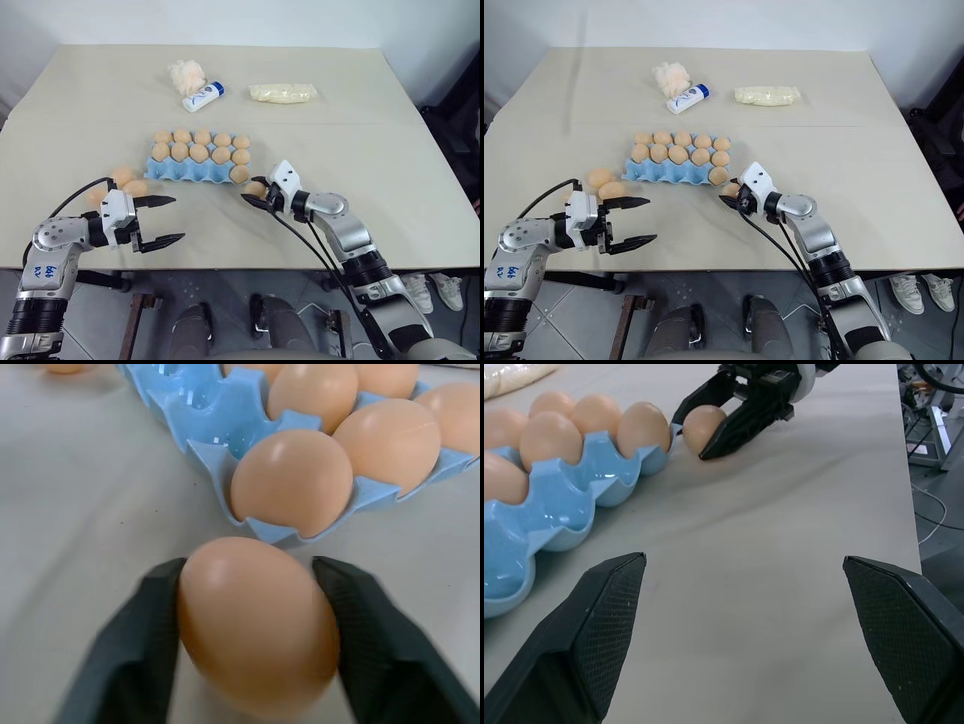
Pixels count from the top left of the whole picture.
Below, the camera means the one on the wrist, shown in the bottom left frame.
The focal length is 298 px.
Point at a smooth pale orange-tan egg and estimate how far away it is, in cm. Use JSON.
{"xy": [259, 626], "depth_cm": 7.0}
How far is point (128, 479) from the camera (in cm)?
15.8
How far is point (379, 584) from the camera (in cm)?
7.5
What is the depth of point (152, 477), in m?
0.160
